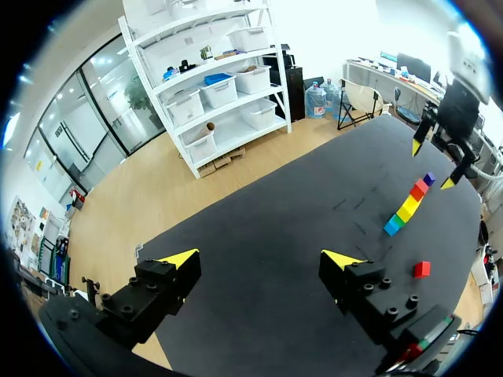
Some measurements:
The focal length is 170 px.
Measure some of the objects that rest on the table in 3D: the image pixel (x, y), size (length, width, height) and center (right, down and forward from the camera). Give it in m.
blue cube: [391, 227]; [0.034, 0.018, 0.034]; [0.301, 0.088, 0.257] m

